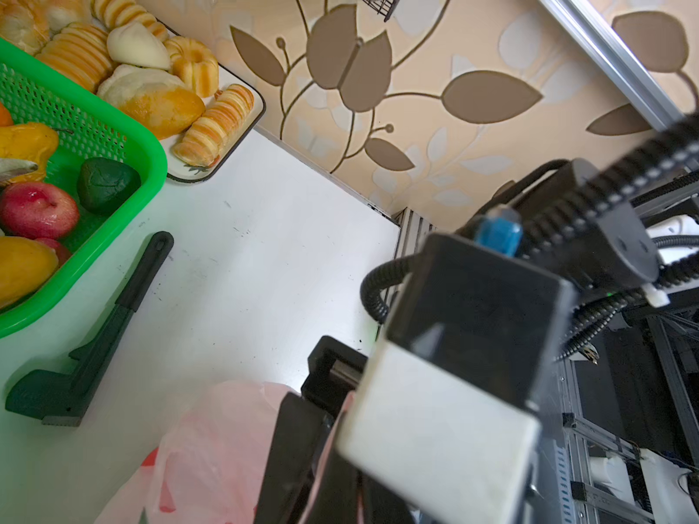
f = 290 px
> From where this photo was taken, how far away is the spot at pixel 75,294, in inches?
Somewhere near 13.8 in.
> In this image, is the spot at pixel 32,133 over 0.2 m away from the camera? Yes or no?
yes
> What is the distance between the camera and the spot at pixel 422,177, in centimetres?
The camera is 62.3 cm from the spot at pixel 422,177.
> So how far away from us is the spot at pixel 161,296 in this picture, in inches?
Looks like 15.4 in.
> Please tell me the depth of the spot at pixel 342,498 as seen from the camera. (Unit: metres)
It's roughly 0.061 m from the lens.
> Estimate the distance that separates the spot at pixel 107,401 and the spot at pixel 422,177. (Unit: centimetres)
That's roughly 60.1 cm.
